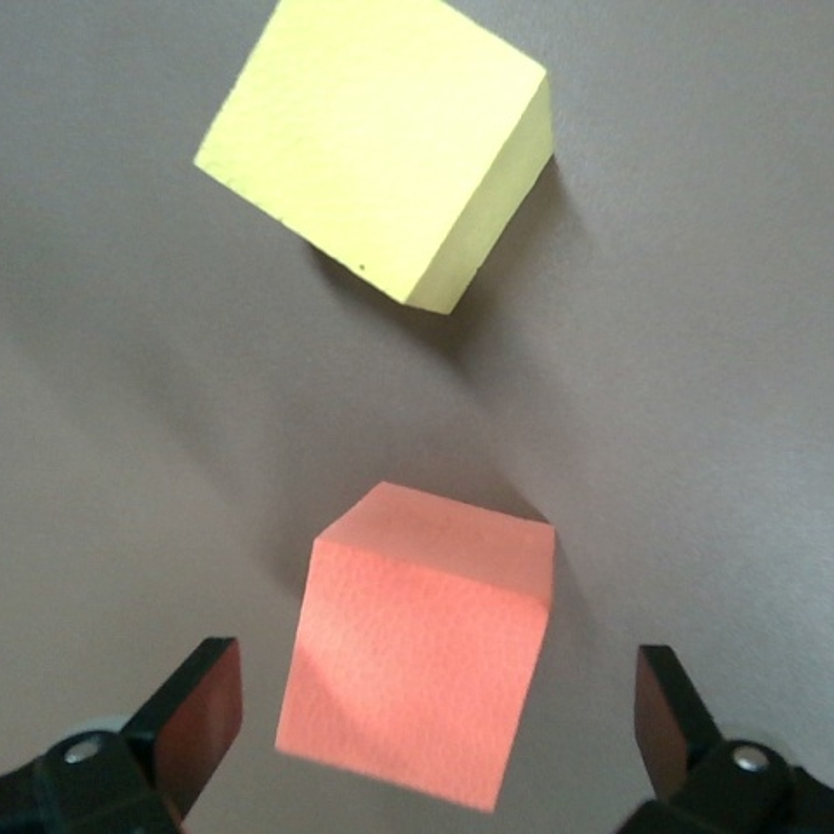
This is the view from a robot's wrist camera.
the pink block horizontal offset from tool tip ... 0.4 cm to the left.
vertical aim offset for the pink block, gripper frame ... 1.4 cm up.
